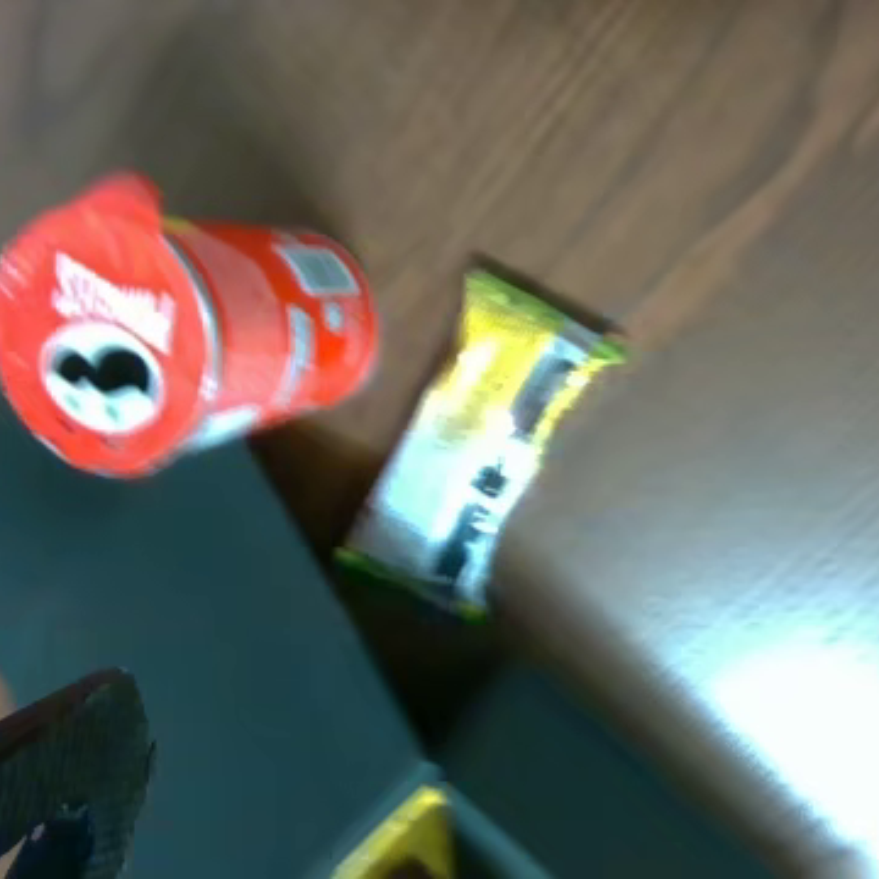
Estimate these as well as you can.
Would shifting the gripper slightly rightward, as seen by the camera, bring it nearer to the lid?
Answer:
no
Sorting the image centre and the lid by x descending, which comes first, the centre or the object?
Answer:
the centre
